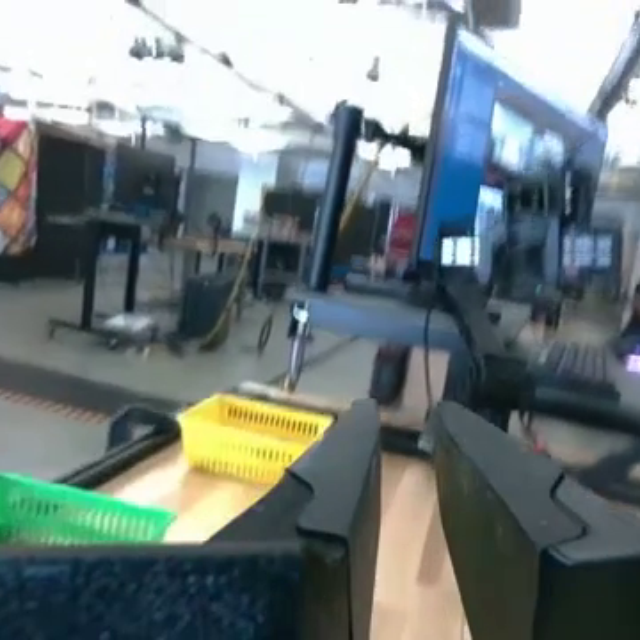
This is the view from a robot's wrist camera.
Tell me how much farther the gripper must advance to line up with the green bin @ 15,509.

26.1 centimetres.

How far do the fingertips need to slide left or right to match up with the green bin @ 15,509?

27.0 centimetres left.

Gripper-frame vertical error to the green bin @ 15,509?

22.2 centimetres down.

